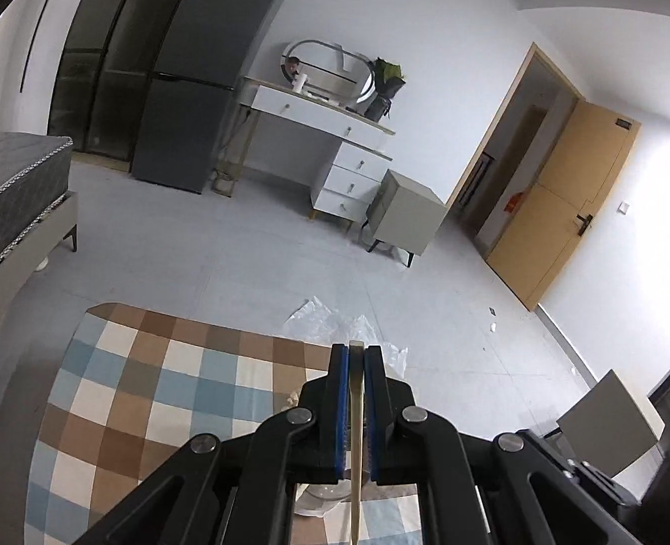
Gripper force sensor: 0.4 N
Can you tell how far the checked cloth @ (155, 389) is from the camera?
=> 0.38 metres.
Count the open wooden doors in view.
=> There is one open wooden door.
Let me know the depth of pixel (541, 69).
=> 2.23 metres.
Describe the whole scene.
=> This is a room with a pale tiled floor, seen at a tilt, with a checked cloth in the foreground and part of a bed at the left. A white dressing table with a mirror stands against the far wall, between a tall dark grey appliance and a doorway. Black gripper jaws show at the bottom of the view.
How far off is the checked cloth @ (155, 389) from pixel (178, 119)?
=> 1.50 metres.
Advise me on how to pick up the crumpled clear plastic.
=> Pinch a raised fold gently and lift it slowly, since thin plastic can slip or snag.
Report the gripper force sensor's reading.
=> The gripper force sensor reads 0.4 N.
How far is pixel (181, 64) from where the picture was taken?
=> 1.17 metres.
